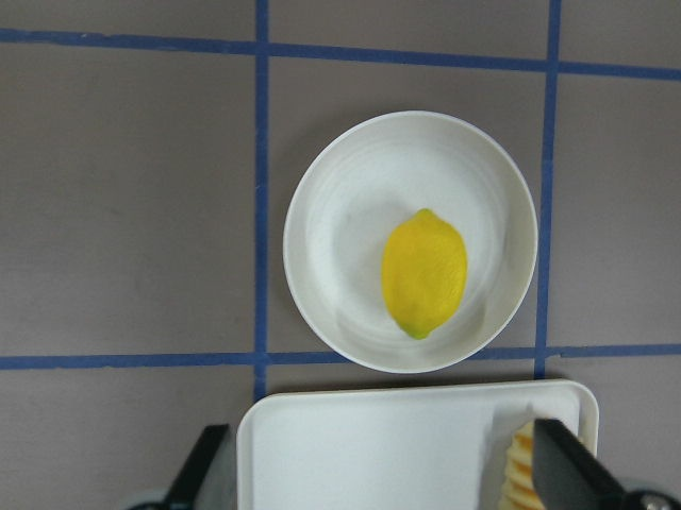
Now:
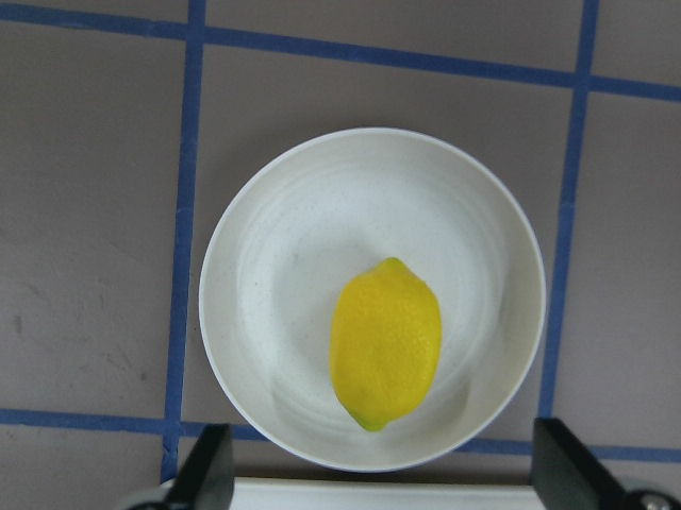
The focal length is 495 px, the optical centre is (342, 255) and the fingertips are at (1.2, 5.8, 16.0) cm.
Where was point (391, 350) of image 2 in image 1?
[433, 271]
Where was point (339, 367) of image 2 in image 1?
[396, 288]
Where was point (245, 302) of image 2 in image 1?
[313, 254]
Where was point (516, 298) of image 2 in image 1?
[516, 235]
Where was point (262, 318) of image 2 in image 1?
[326, 265]
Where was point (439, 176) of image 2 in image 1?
[453, 146]
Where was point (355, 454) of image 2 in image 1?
[405, 362]
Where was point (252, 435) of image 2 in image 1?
[321, 358]
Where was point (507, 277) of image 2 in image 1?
[507, 220]
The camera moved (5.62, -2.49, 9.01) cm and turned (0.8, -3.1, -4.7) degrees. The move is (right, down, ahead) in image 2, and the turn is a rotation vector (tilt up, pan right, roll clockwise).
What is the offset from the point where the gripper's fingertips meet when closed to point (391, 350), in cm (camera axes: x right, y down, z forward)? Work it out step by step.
In image 1: (433, 271)
Lens distortion: small
Corrected for the turn = (433, 271) rotated by (-0.8, 3.1, 4.7) degrees = (459, 287)
Parallax in x = 459 − 391 = 68 px
Pixels from centre = 459 − 342 = 117 px
Depth = (focal length × move right − pixels from centre × move ahead) ÷ parallax = (495 × 5.62 − 117 × 9.01) ÷ 68 = (2781.9 − 1054.17) ÷ 68 = 1727.73 ÷ 68 = 25.4 cm
Right of the camera = (x − centre x) × depth ÷ focal length = (391 − 342) × 25.4 ÷ 495 = 2.5 cm
Down from the camera = (y − centre y) × depth ÷ focal length = (350 − 255) × 25.4 ÷ 495 = 4.9 cm
Offset = (right, down, depth) − fingertips = (2.5, 4.9, 25.4) − (1.2, 5.8, 16.0) = (1.3, -0.9, 9.4) cm
Between the fingers? no
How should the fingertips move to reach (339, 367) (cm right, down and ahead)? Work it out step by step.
In image 1: (396, 288)
Lens distortion: small
Corrected for the turn = (396, 288) rotated by (-0.8, 3.1, 4.7) degrees = (420, 301)
Parallax in x = 420 − 339 = 81 px
Pixels from centre = 420 − 342 = 78 px
Depth = (focal length × move right − pixels from centre × move ahead) ÷ parallax = (495 × 5.62 − 78 × 9.01) ÷ 81 = (2781.9 − 702.78) ÷ 81 = 2079.12 ÷ 81 = 25.7 cm
Right of the camera = (x − centre x) × depth ÷ focal length = (339 − 342) × 25.7 ÷ 495 = -0.2 cm
Down from the camera = (y − centre y) × depth ÷ focal length = (367 − 255) × 25.7 ÷ 495 = 5.8 cm
Offset = (right, down, depth) − fingertips = (-0.2, 5.8, 25.7) − (1.2, 5.8, 16.0) = (-1.4, 0.0, 9.7) cm
Between the fingers? no
